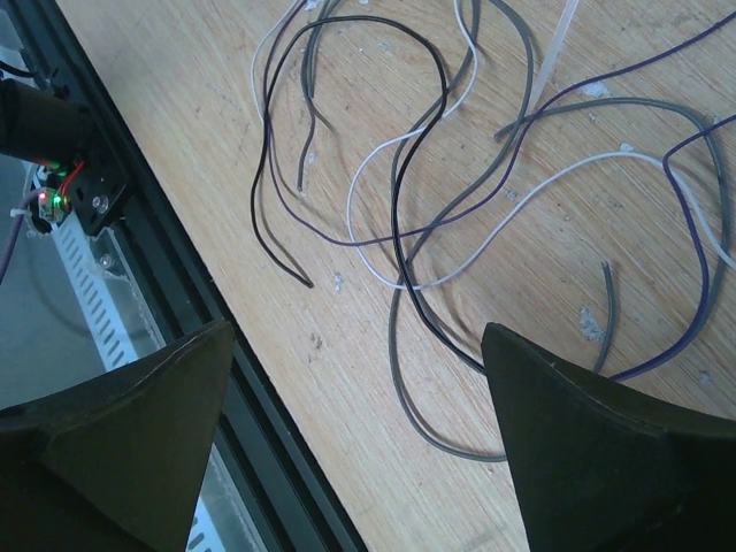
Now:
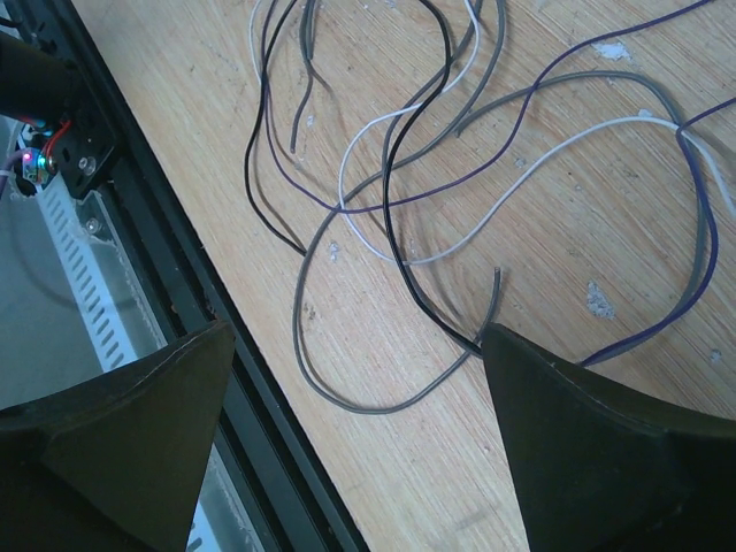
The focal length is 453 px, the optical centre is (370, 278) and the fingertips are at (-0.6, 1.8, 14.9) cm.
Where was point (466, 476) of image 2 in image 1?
[472, 498]
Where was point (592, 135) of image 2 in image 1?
[579, 168]
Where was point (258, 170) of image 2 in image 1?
[263, 206]
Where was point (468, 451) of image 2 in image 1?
[473, 474]
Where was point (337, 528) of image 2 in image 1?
[347, 549]
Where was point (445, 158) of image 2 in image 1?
[440, 191]
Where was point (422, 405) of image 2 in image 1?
[427, 429]
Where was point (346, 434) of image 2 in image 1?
[355, 459]
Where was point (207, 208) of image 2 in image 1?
[216, 243]
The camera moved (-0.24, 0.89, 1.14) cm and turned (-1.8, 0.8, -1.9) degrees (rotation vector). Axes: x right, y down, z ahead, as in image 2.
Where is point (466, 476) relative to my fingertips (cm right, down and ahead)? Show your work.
Same point in image 1: (472, 498)
Lens distortion: small
Corrected for the turn = (472, 498) rotated by (1.8, -0.8, 1.9) degrees = (457, 483)
Parallax in x = 457 - 466 = -9 px, too small to triangulate
Depth ~ 21.6 cm
Right of the camera = (x - centre x) * depth / focal length = (466 - 370) * 21.6 / 453 = 4.6 cm
Down from the camera = (y - centre y) * depth / focal length = (476 - 278) * 21.6 / 453 = 9.4 cm
From the fingertips = (right, down, depth) - fingertips = (4.6, 9.4, 21.6) - (-0.6, 1.8, 14.9) = (5.2, 7.6, 6.7) cm
Between the fingers? no
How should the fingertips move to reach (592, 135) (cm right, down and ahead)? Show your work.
Same point in image 1: (579, 168)
Lens distortion: small
Corrected for the turn = (579, 168) rotated by (1.8, -0.8, 1.9) degrees = (577, 160)
Parallax in y = 160 - 135 = 25 px
Pixels from centre = 160 - 278 = -118 px
Depth = (focal length * move down - pixels from centre * move ahead) / parallax = (453 * 0.89 - (-118) * 1.14) / 25 = (403.17 - (-134.52)) / 25 = 537.69 / 25 = 21.5 cm
Right of the camera ~ 10.7 cm
Down from the camera ~ -6.9 cm
From the fingertips = (right, down, depth) - fingertips = (10.7, -6.9, 21.5) - (-0.6, 1.8, 14.9) = (11.3, -8.7, 6.6) cm
Between the fingers? no
